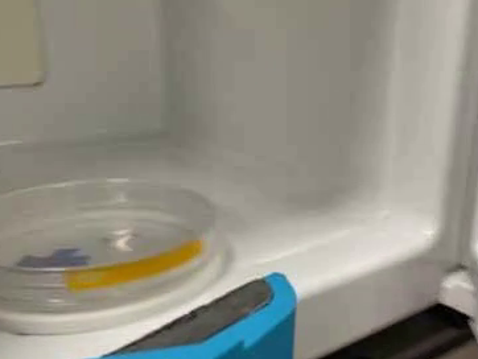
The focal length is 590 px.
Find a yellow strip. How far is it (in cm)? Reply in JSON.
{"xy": [120, 272], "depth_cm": 18.9}
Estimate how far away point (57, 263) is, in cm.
22.3
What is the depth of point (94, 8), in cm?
37.4
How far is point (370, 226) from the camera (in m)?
0.280
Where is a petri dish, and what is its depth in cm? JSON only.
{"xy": [86, 255], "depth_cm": 23.0}
